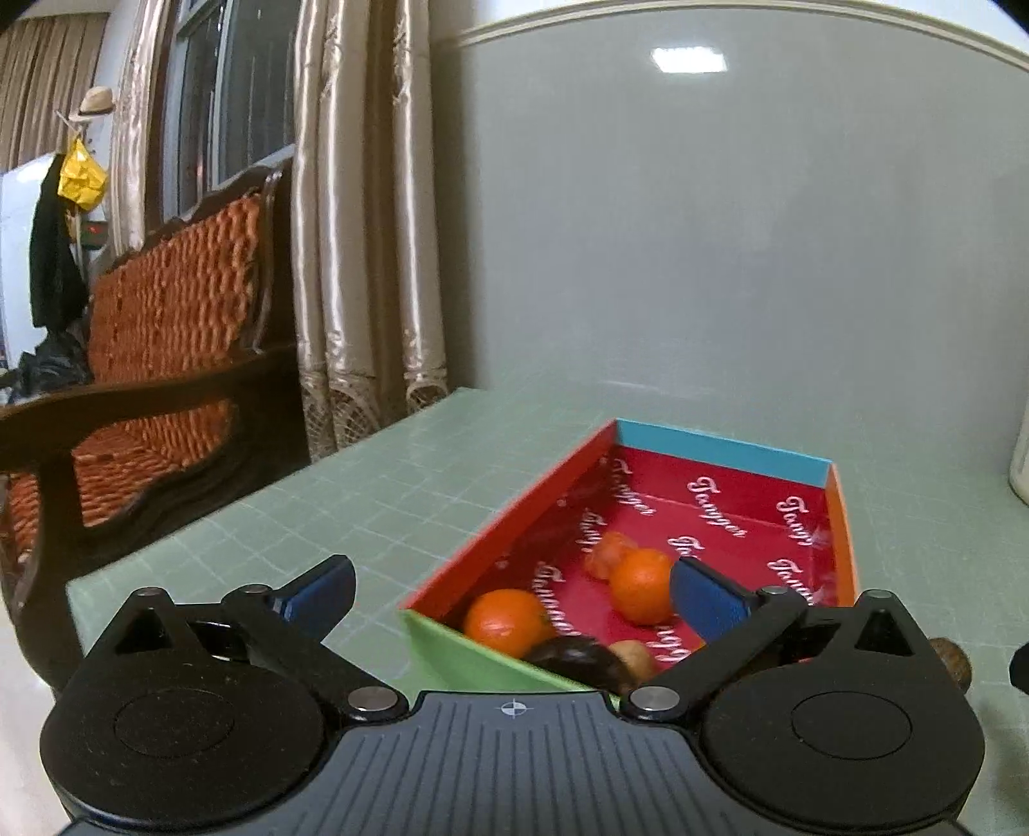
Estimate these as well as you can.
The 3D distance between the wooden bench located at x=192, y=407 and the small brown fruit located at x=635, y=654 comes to 61.3 centimetres.
